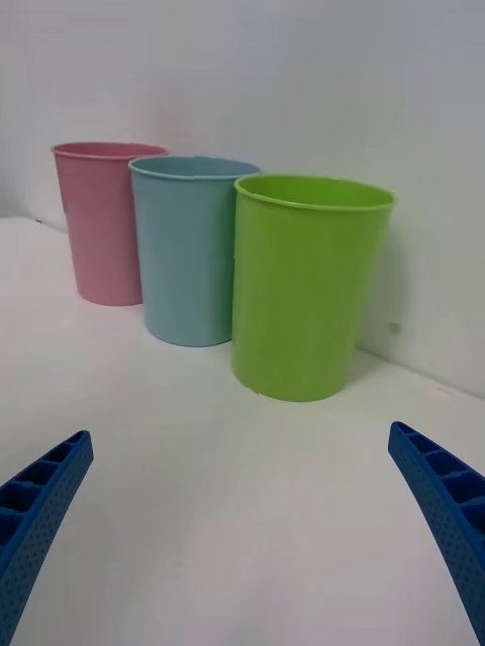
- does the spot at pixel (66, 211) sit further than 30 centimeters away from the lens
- yes
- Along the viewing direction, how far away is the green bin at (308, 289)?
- about 38.2 centimeters
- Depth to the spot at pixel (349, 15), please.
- about 41.4 centimeters
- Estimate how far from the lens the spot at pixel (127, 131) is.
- about 67.1 centimeters
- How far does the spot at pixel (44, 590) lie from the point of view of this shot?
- about 26.7 centimeters
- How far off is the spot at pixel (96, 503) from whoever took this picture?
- about 32.7 centimeters
